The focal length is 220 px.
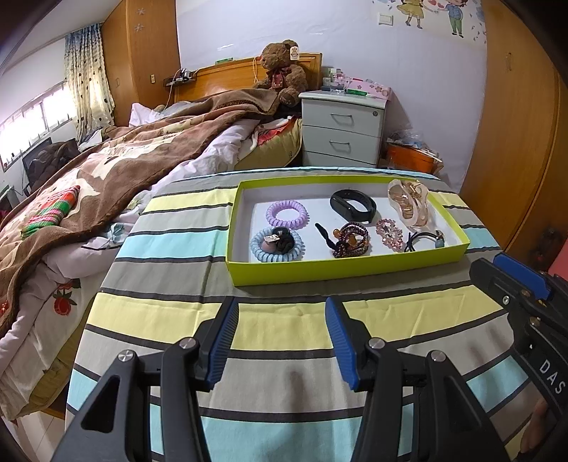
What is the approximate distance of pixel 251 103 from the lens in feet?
3.016

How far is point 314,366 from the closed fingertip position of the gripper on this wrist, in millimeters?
67

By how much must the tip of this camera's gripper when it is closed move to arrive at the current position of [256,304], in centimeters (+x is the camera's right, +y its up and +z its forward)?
(-2.1, -1.9, 6.0)

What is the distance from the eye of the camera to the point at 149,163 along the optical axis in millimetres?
569

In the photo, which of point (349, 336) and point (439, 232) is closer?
point (349, 336)

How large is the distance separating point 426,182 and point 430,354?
0.403 metres

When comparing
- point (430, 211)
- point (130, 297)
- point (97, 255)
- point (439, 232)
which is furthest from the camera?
point (97, 255)

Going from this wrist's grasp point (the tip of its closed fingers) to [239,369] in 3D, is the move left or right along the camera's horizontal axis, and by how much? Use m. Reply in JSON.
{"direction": "left", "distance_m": 0.032}

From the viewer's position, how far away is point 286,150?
0.955 m

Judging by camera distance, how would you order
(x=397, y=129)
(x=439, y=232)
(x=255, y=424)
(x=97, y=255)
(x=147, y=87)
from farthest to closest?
1. (x=147, y=87)
2. (x=397, y=129)
3. (x=97, y=255)
4. (x=439, y=232)
5. (x=255, y=424)

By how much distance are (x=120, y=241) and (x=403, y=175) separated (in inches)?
24.11

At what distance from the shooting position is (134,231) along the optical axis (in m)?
0.277

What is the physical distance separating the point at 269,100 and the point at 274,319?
1143 millimetres

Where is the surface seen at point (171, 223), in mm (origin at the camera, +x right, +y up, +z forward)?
(-155, 31, 283)

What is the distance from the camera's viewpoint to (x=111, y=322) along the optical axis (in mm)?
169

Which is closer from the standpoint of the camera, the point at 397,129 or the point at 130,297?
the point at 130,297

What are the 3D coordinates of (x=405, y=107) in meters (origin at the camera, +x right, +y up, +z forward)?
(0.753, 0.830, 0.972)

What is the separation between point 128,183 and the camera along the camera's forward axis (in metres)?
0.487

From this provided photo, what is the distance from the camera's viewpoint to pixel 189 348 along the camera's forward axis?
7.3 cm

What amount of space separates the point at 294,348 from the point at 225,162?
0.602 m

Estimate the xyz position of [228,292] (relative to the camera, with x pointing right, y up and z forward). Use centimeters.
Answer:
(-5.0, -4.5, 20.0)

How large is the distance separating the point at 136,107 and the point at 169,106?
0.355 metres

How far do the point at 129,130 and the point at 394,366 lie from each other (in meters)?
1.920

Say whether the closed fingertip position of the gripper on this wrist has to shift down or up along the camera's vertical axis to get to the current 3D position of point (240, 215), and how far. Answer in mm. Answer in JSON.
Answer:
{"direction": "up", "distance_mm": 72}

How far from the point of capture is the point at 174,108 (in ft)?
4.498

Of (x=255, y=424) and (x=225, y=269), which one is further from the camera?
(x=225, y=269)

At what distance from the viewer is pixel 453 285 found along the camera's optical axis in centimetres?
18.7
